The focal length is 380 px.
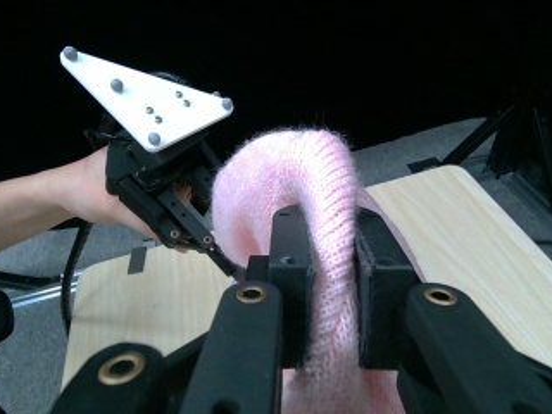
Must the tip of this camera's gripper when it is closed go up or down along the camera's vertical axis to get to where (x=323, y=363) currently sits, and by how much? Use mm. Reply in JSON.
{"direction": "down", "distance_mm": 26}

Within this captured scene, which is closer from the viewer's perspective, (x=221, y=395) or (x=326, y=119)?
(x=221, y=395)

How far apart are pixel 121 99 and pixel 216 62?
2.809ft

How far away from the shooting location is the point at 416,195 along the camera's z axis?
55.2 cm

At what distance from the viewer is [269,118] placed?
113.8cm

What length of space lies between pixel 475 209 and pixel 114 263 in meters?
0.518

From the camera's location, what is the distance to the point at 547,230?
4.111 ft

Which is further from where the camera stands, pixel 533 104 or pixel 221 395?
pixel 533 104

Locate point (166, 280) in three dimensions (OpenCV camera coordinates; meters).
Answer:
(-0.148, 0.099, 0.510)

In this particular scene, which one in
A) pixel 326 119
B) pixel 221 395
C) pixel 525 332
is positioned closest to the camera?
pixel 221 395

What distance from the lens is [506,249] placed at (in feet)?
1.540

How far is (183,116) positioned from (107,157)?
2.63 inches

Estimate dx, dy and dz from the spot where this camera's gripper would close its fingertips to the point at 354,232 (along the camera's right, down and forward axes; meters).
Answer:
(0.007, 0.000, -0.021)

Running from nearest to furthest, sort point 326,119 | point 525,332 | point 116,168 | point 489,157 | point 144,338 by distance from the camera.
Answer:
point 116,168 → point 525,332 → point 144,338 → point 326,119 → point 489,157

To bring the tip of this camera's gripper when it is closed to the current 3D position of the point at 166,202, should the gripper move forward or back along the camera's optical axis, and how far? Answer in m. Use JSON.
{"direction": "forward", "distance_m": 0.136}

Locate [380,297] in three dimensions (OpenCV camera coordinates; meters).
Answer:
(0.021, 0.018, 0.075)

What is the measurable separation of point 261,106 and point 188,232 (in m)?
0.909

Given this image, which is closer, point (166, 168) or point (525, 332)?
point (166, 168)

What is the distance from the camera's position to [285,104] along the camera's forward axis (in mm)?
1119

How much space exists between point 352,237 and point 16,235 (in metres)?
0.352

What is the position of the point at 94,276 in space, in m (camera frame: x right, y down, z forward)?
(-0.256, 0.098, 0.533)

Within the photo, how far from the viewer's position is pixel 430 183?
564 mm

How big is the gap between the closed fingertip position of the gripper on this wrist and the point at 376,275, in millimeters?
40

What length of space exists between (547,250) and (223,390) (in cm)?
147.3

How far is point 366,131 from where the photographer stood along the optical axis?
4.169 ft

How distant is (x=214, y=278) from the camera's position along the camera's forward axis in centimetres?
50.2

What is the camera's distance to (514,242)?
47.4 centimetres
